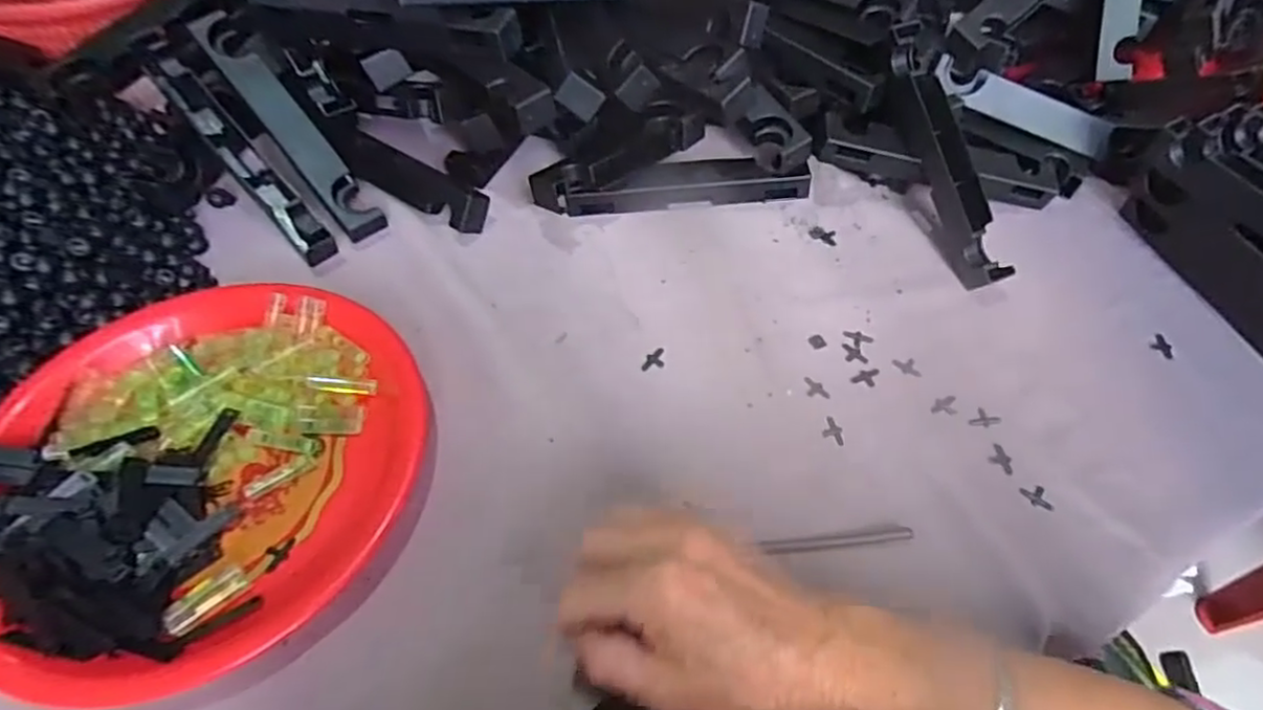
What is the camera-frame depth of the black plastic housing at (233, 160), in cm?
52.7
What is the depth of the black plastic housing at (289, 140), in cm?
53.6
